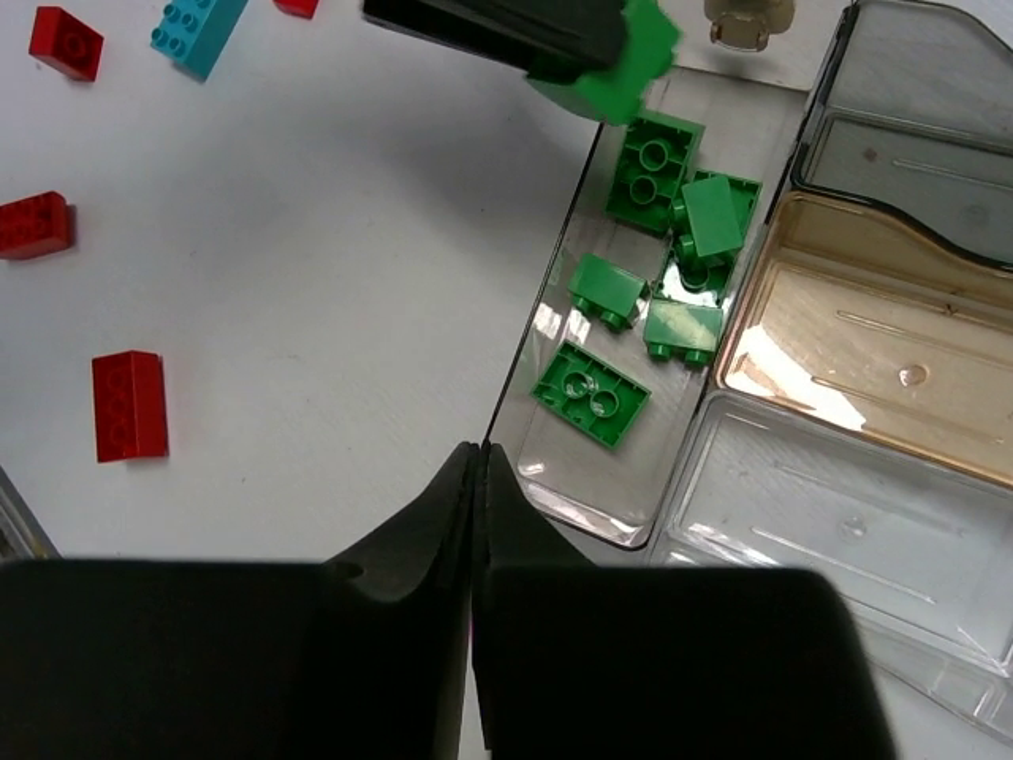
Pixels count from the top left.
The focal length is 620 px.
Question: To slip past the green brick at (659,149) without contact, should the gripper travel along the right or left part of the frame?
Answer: left

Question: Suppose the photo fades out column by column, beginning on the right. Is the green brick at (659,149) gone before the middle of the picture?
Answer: yes

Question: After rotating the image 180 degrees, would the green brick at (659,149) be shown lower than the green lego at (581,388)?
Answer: yes

